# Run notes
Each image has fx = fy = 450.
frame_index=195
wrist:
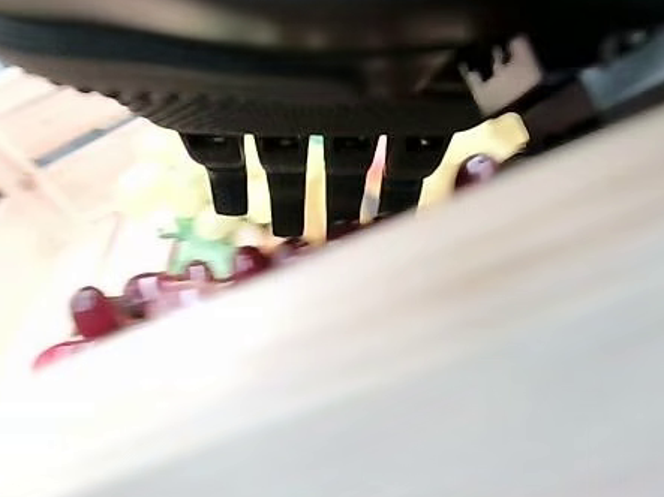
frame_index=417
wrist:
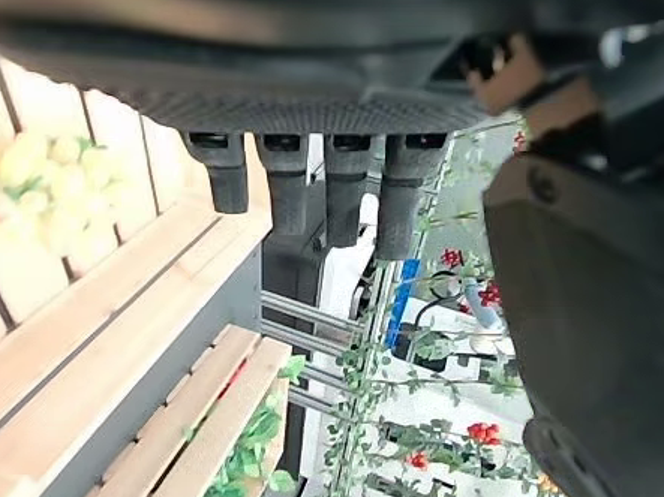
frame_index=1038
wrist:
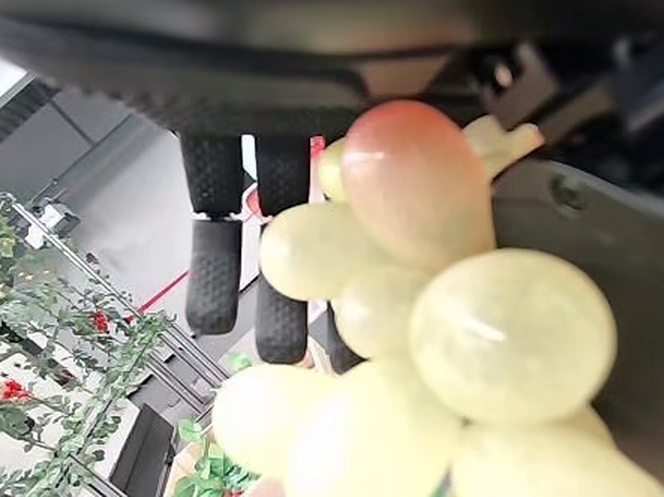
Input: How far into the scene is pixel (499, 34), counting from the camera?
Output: ~5.7 centimetres.
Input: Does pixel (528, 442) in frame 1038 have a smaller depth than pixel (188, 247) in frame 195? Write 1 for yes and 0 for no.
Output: 1
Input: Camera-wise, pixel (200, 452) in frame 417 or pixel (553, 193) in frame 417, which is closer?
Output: Pixel (553, 193) in frame 417.
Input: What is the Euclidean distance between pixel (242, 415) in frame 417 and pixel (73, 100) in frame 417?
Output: ~48.1 centimetres.
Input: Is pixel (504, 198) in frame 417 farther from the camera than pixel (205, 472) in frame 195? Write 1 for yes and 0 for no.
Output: 1
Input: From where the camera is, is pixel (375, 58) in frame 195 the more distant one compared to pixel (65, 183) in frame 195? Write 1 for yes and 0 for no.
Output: 0
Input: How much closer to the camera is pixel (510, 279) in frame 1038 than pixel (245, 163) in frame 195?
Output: 6.3 centimetres.
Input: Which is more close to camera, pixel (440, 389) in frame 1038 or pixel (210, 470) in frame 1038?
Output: Pixel (440, 389) in frame 1038.
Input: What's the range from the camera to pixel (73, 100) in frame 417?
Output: ~35.2 centimetres.
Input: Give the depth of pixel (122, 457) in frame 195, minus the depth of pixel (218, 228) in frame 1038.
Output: -7.7 centimetres.
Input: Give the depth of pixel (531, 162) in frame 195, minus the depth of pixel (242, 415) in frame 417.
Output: -58.7 centimetres.
